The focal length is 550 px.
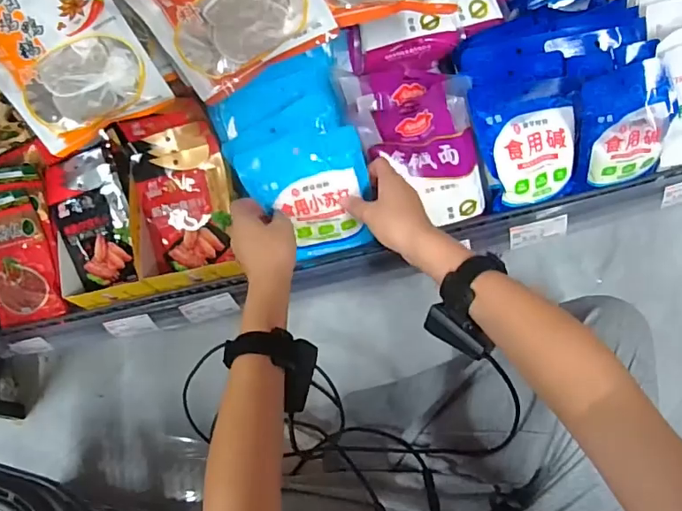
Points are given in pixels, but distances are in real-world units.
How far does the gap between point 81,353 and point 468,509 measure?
68.1 centimetres

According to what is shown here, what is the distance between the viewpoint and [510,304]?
1.395 feet

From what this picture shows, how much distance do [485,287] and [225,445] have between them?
24.5cm

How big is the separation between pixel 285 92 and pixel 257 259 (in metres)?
0.26

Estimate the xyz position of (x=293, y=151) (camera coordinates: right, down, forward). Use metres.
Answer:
(-0.049, -0.110, 0.569)

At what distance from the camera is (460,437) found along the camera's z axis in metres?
0.57

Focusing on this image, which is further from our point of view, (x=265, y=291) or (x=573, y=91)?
(x=573, y=91)

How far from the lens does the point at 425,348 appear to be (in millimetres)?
769

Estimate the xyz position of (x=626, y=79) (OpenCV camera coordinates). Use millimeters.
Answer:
(319, -184, 513)

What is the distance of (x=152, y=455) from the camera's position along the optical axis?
0.77 meters

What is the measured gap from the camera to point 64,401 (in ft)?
2.73

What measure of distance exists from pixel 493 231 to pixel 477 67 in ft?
0.67

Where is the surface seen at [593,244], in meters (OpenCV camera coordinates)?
(0.395, -0.016, 0.780)

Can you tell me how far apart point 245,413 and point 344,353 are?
38.0 centimetres

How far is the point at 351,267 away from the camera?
707 mm

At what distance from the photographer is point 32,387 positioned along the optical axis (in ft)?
2.79

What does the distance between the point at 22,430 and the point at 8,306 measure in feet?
0.85

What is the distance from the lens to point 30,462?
2.544 feet

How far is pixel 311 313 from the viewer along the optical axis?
0.80 m

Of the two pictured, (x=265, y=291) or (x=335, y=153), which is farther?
(x=335, y=153)
